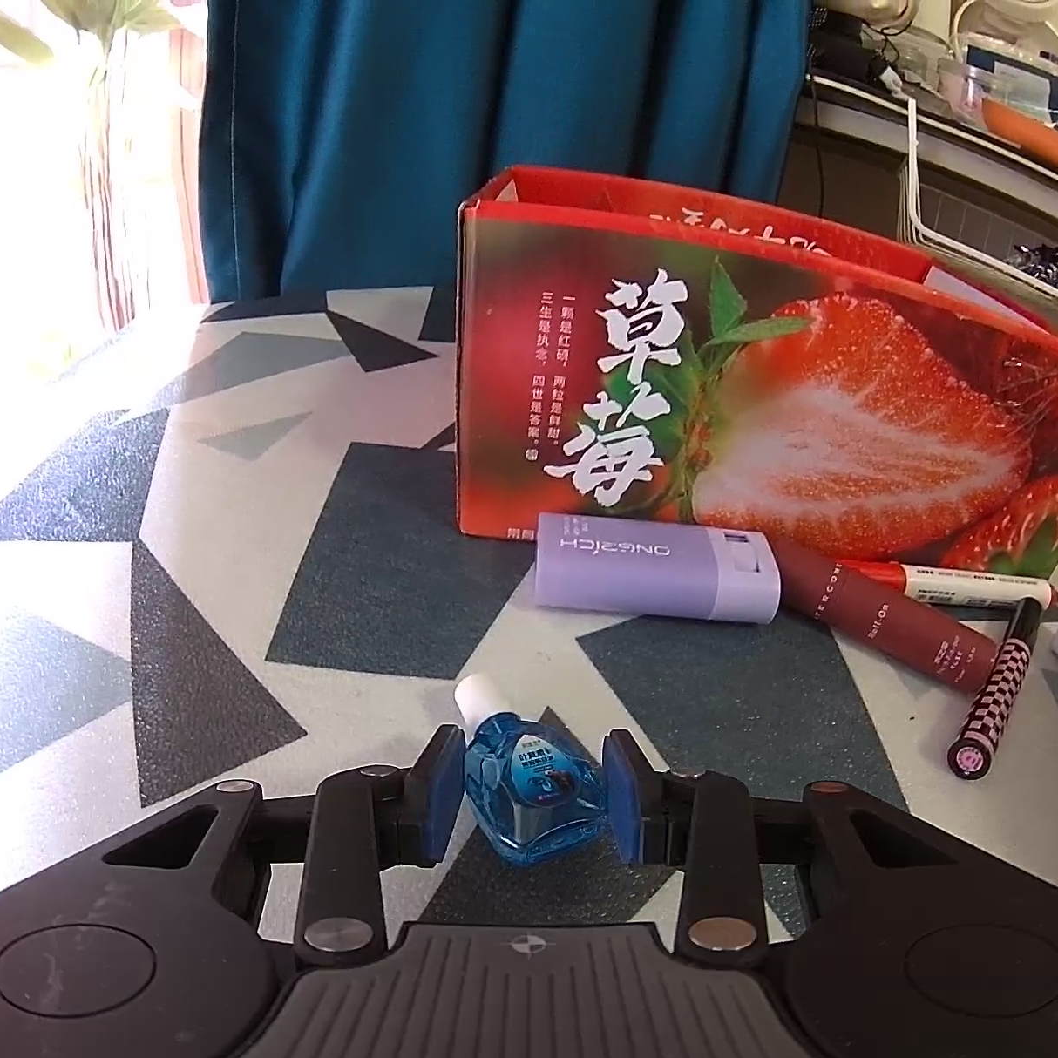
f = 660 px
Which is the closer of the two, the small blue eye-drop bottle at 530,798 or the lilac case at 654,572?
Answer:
Closer: the small blue eye-drop bottle
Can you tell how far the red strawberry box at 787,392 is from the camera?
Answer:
I'd say 8.4 in.
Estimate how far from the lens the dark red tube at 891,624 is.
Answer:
8.6 in from the camera.
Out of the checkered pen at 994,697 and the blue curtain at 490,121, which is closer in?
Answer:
The checkered pen, by the look of it.
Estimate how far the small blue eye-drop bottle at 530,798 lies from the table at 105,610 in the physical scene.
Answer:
Around 7.1 in, point to point.
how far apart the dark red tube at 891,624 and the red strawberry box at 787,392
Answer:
Best guess: 3.7 in.
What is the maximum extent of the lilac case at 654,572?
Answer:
Best guess, 3.4 in.
